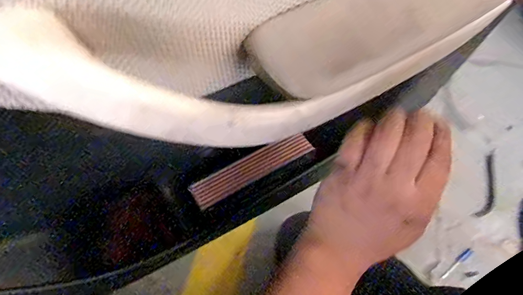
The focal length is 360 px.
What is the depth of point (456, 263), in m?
0.994
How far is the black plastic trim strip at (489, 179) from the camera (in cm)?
113.2
